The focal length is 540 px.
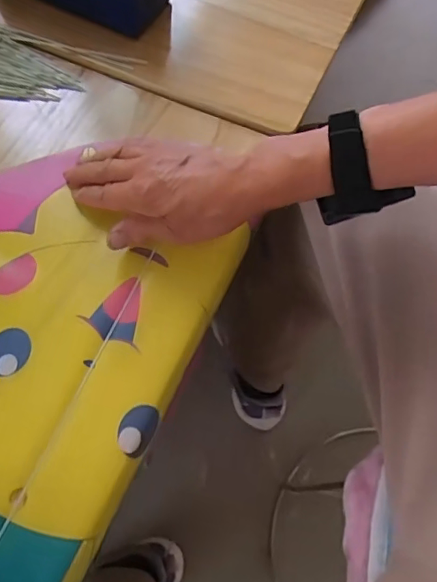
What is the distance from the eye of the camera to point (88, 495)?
37.8 cm

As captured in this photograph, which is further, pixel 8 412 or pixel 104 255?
pixel 104 255

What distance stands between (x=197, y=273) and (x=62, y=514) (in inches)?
7.77

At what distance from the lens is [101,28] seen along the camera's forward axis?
0.52 metres

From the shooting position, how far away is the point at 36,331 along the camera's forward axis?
41.5cm

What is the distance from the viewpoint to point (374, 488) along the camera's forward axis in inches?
18.40

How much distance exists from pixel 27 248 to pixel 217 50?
26.8 cm

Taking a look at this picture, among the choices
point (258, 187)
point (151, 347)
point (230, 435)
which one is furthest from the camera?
point (230, 435)

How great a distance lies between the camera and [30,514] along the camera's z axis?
36.8cm

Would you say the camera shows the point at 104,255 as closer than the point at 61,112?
Yes

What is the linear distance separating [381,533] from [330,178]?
0.28 metres

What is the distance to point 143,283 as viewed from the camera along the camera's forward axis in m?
0.43

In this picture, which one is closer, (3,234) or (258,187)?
(258,187)

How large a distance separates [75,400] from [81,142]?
0.24 metres

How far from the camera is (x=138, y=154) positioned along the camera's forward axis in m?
0.42

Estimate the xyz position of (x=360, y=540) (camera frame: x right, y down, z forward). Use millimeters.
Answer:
(112, 198, 455)

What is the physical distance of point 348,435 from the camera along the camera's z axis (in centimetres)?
89.3

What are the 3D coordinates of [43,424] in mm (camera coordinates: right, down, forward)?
(-128, 96, 393)

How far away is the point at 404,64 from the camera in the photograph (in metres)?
1.21

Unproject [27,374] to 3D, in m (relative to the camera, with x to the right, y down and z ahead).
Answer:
(-0.144, 0.063, 0.404)

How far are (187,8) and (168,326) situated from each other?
1.132ft

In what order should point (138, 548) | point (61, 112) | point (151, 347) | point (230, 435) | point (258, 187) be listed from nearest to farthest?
point (258, 187) → point (151, 347) → point (61, 112) → point (138, 548) → point (230, 435)

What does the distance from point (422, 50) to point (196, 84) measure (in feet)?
3.02
